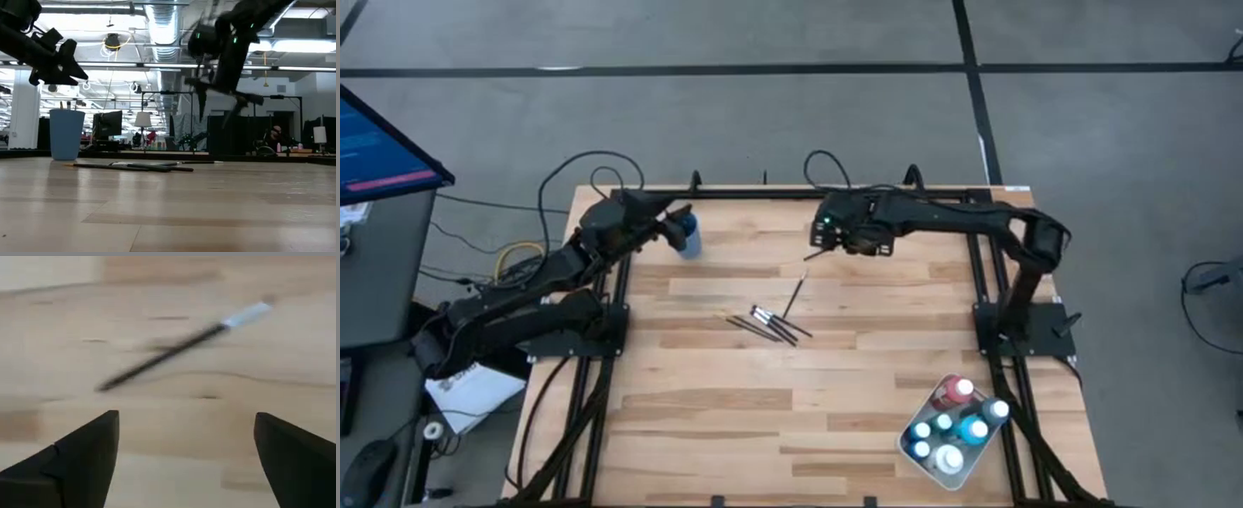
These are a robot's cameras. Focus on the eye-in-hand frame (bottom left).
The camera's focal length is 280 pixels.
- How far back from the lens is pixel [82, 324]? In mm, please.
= 220
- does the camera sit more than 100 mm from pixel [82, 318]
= yes
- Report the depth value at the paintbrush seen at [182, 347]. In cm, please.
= 20.2
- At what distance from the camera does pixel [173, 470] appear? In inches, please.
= 8.3
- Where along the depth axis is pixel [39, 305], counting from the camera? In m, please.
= 0.228
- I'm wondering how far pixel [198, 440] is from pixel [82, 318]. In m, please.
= 0.131
